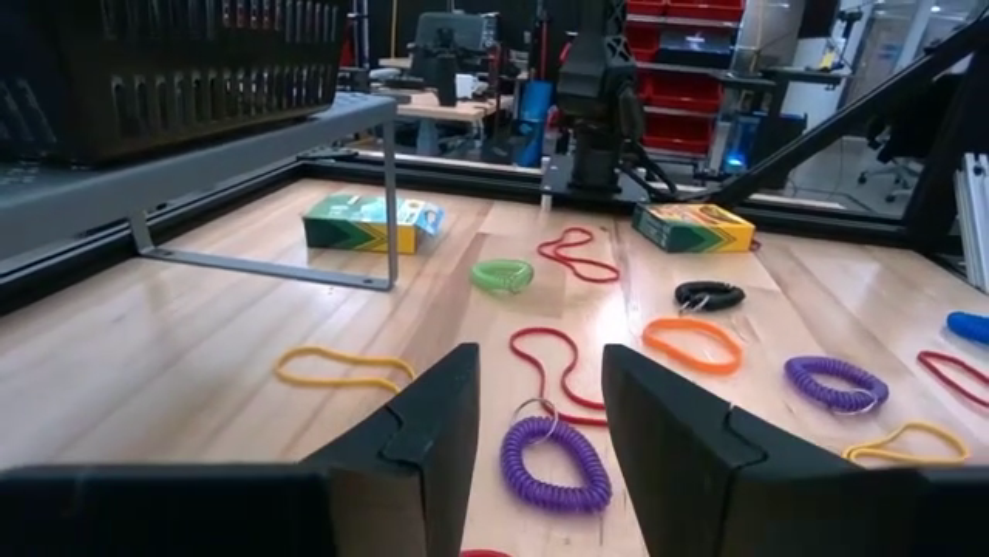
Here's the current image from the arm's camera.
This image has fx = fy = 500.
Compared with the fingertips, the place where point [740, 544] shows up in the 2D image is lower.
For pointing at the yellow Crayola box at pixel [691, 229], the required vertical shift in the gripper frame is down.
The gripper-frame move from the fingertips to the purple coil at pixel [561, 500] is 1.6 centimeters right, 9.9 centimeters down and 6.6 centimeters forward.
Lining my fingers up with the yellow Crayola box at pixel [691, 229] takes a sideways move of 17.5 centimeters right.
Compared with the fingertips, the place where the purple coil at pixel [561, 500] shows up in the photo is lower.
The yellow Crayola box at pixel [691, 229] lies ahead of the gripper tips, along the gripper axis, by 37.7 centimeters.
